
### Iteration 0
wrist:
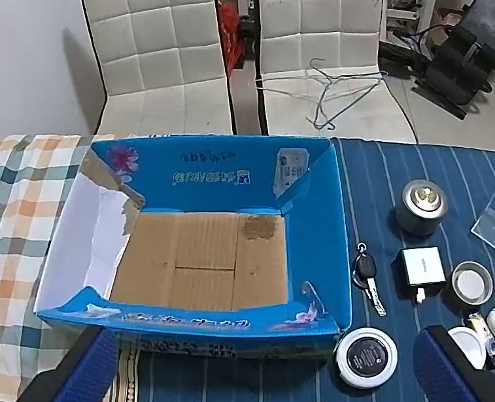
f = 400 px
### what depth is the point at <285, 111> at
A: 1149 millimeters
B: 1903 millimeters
A: 1149 millimeters

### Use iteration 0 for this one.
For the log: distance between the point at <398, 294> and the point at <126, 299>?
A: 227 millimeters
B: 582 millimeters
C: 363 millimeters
C: 363 millimeters

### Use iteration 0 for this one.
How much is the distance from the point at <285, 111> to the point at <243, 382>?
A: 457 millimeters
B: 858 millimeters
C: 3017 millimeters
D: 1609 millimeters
B: 858 millimeters


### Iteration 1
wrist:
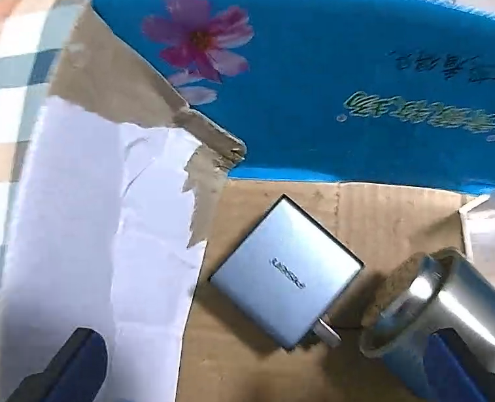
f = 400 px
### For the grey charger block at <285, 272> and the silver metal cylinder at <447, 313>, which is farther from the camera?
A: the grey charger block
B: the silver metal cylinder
A: the grey charger block

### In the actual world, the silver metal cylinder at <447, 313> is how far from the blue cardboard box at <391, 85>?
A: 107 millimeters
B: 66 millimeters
A: 107 millimeters


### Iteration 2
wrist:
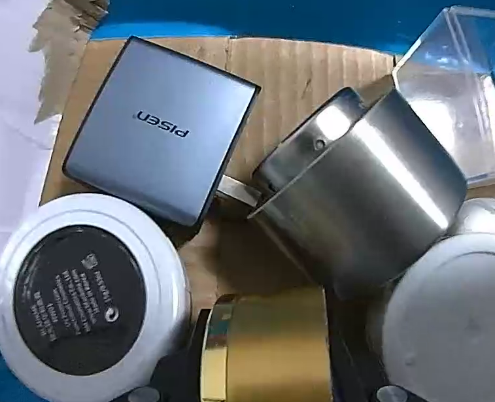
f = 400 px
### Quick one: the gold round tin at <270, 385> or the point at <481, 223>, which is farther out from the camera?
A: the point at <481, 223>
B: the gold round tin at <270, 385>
A: the point at <481, 223>

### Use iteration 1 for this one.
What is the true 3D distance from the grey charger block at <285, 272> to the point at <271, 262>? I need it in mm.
8 millimeters

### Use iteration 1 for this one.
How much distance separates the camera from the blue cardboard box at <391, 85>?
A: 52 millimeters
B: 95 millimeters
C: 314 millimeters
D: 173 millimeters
D: 173 millimeters

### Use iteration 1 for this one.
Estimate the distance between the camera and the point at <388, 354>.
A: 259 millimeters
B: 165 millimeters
B: 165 millimeters

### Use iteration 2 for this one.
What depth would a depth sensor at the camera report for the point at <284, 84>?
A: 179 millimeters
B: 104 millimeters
A: 179 millimeters

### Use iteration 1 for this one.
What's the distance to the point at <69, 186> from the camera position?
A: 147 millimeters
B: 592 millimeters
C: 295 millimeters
A: 147 millimeters

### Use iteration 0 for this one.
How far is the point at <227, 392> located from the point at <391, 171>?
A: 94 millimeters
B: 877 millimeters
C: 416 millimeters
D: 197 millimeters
C: 416 millimeters

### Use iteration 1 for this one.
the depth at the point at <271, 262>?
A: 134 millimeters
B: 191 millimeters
B: 191 millimeters

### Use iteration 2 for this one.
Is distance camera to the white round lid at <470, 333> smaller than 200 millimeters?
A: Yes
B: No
A: Yes

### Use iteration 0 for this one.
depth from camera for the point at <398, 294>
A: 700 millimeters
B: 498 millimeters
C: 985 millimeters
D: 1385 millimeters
B: 498 millimeters

